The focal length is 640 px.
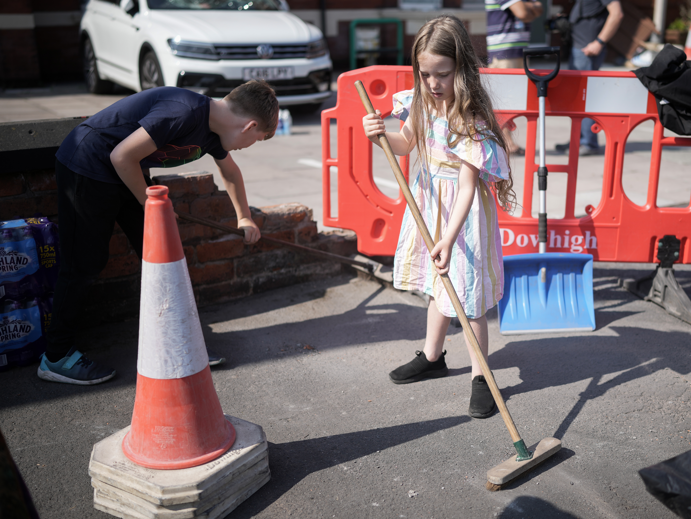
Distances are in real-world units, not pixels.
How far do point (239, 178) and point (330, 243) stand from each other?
4.12 ft

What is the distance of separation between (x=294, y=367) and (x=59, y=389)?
3.60 feet

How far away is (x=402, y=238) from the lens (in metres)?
2.99

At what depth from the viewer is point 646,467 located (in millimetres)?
2012

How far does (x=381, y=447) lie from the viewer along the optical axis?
2.59 meters

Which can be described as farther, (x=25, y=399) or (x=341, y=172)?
(x=341, y=172)

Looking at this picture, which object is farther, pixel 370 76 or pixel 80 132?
pixel 370 76

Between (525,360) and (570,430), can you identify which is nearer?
(570,430)

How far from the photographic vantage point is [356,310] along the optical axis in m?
3.94

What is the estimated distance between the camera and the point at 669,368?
3188mm

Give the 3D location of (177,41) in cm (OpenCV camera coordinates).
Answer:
(-209, -271, 807)

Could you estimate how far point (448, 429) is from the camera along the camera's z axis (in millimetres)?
2707

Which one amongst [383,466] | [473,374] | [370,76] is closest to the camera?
[383,466]

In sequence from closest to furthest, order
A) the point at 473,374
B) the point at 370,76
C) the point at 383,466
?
the point at 383,466 < the point at 473,374 < the point at 370,76

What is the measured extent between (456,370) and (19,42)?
11673 millimetres

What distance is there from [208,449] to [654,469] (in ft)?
4.73

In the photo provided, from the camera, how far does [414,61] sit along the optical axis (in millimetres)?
2643

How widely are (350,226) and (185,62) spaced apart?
4.90 meters

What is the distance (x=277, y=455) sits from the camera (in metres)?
2.55

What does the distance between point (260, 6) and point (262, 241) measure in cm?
644

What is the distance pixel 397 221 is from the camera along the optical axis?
4.07m

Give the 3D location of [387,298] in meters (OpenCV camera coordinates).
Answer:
(0.27, 0.25, 4.09)

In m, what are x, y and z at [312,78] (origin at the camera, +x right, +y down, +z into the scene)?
(-0.45, -2.47, 8.81)
